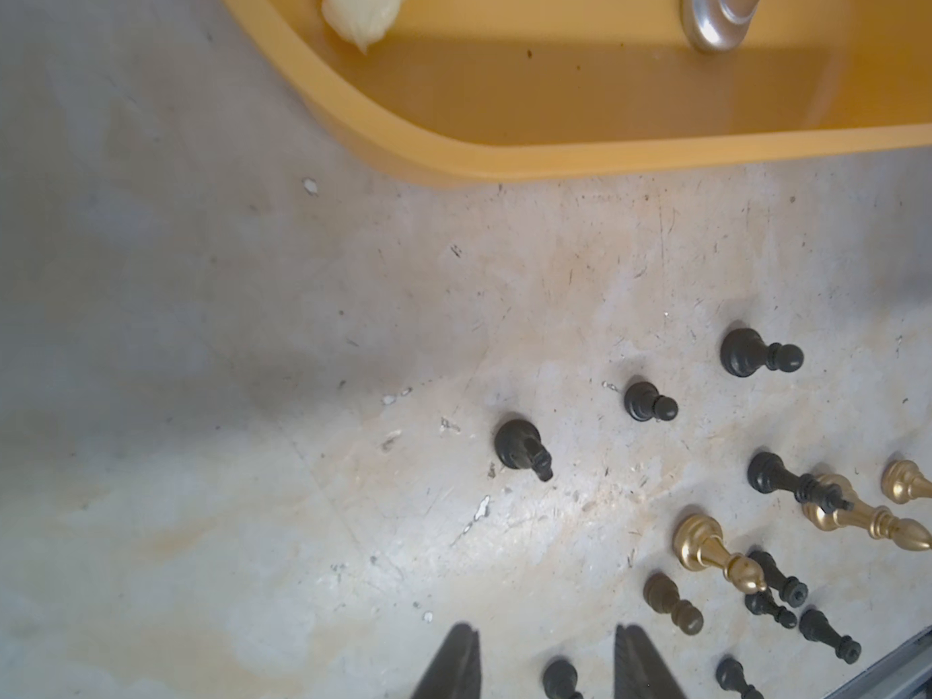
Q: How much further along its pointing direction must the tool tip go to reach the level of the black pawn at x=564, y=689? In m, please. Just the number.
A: 0.052
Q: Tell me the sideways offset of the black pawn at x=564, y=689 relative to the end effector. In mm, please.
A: right 14
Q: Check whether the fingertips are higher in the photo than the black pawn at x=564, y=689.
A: yes
